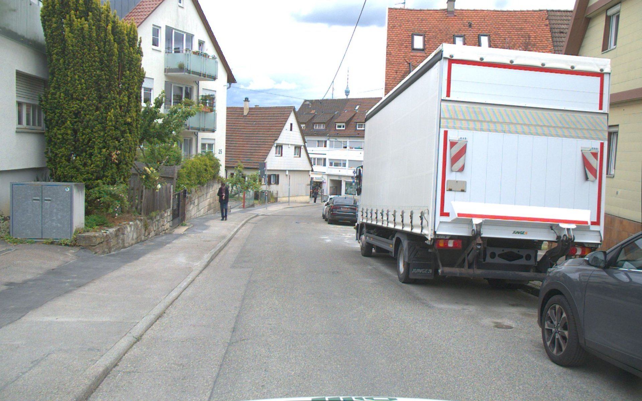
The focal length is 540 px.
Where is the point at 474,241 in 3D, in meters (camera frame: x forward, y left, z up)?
(8.13, -2.23, -0.63)

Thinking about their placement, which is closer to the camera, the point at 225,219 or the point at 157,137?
the point at 157,137

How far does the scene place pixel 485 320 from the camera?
7.08 m

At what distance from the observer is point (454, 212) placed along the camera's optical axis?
7.59 metres

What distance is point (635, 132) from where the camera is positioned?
11919mm

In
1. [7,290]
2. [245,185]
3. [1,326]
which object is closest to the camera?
[1,326]

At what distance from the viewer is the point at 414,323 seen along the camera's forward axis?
21.8 feet

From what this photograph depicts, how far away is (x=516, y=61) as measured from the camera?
26.6 ft

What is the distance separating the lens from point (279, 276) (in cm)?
1021

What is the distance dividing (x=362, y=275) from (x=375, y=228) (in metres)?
3.36

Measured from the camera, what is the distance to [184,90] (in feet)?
98.6

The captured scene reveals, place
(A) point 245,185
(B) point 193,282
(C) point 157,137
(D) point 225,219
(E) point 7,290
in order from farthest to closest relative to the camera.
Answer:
(A) point 245,185 → (D) point 225,219 → (C) point 157,137 → (B) point 193,282 → (E) point 7,290

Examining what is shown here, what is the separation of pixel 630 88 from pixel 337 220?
1802 cm

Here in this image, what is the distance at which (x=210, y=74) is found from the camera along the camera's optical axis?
2951cm

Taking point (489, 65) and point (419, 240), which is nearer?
point (489, 65)

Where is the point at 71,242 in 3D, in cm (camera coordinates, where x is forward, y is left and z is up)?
(1061, 502, -85)

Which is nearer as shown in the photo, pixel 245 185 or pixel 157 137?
pixel 157 137

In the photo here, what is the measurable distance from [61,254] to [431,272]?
663cm

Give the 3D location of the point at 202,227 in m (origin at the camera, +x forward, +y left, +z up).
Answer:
(20.49, 4.69, -1.10)

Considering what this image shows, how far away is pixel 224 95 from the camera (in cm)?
3343

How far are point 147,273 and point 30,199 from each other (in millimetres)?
2992

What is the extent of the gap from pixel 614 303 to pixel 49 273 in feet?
25.5

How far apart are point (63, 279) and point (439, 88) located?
6342 millimetres
